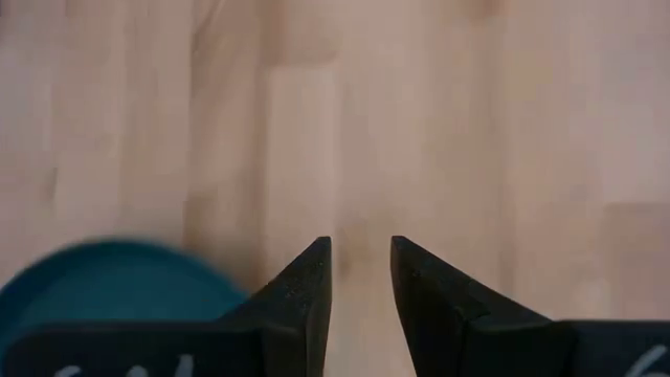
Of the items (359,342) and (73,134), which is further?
(73,134)

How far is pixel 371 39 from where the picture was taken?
198mm

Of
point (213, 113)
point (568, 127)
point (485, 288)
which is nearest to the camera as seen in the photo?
point (485, 288)

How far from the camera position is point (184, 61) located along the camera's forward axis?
0.694 ft

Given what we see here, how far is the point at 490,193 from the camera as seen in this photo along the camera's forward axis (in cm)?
18.3

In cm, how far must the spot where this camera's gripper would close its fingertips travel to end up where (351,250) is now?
8.3

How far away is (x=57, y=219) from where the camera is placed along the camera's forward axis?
21.4 cm

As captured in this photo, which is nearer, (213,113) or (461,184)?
(461,184)

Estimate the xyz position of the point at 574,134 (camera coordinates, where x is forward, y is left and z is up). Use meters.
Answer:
(0.180, -0.129, 0.030)

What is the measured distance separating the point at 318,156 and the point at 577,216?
0.142 meters

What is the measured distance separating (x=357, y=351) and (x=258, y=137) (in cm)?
13.5

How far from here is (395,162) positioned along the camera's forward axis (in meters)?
0.191

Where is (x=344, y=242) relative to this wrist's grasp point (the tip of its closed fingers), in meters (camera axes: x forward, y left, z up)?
(0.082, 0.004, -0.010)

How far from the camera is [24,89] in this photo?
224 millimetres

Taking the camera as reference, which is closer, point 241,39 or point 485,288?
point 485,288

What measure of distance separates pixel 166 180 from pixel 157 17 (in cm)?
10.6

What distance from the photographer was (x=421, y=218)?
0.187 meters

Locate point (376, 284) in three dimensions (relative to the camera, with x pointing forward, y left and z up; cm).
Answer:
(18.8, -2.4, -5.2)

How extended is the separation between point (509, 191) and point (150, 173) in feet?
0.691

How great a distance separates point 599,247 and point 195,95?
0.243m

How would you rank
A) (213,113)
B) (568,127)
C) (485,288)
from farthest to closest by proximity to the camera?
(213,113)
(568,127)
(485,288)

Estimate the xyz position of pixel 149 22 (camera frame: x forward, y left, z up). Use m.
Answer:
(0.217, 0.118, 0.109)

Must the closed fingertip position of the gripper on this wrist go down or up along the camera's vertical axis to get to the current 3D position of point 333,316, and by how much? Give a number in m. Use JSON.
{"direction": "down", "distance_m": 0.052}

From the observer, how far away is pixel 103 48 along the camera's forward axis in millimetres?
219

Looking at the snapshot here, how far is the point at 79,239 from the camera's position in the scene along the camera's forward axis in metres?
0.212

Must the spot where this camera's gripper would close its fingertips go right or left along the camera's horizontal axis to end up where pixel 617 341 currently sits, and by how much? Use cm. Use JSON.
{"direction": "right", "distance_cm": 1.8}
